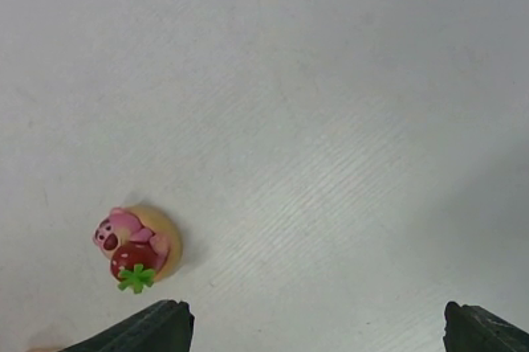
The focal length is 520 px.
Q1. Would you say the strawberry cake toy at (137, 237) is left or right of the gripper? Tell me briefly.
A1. Left for the strawberry cake toy at (137, 237).

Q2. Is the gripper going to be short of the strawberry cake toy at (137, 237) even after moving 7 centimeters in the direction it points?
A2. Yes

